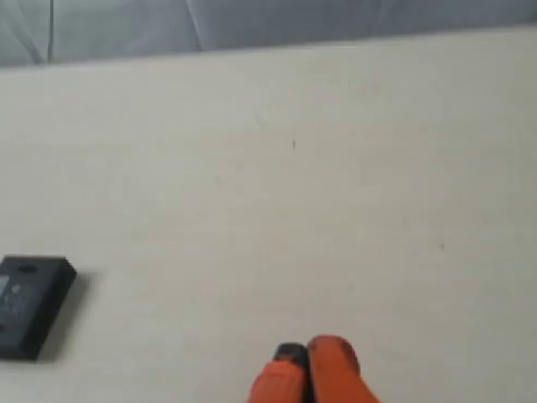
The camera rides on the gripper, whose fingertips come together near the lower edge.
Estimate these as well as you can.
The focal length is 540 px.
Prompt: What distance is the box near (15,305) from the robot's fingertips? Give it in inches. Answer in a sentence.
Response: Measured from the fingertips, the box near (15,305) is 14 inches away.

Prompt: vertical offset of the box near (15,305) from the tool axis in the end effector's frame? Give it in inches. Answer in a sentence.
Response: The up/down offset of the box near (15,305) from the tool axis, in the gripper's frame, is 4 inches down.

